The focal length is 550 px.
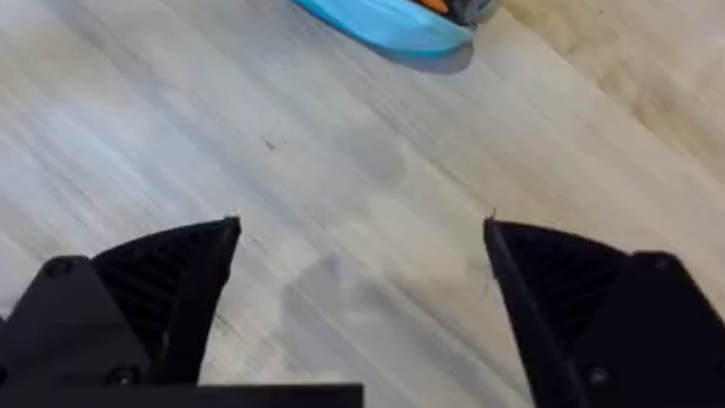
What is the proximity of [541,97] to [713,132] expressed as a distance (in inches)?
5.44

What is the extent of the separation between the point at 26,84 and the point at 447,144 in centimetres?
34.6

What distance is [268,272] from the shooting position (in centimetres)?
42.9

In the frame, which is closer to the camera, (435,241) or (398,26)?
(398,26)

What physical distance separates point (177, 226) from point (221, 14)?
177mm

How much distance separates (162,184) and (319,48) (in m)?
0.167

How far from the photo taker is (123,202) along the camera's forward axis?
17.06 inches

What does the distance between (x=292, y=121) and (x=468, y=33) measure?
0.152 meters

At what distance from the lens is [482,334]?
425 millimetres

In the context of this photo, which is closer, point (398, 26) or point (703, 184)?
point (398, 26)

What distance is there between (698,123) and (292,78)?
327 mm

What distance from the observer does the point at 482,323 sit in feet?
1.396

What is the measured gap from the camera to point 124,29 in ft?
1.453

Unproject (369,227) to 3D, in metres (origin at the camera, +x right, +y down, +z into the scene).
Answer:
(0.006, 0.019, 0.431)

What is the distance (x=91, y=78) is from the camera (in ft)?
1.444

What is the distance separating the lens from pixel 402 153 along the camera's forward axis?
435mm

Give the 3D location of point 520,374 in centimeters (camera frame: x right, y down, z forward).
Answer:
(12.0, 13.0, 42.4)

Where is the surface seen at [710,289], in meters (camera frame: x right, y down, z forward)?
(0.269, 0.066, 0.428)

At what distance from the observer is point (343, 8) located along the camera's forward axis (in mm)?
414

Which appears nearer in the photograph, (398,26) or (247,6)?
(398,26)

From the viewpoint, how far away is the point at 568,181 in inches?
17.05
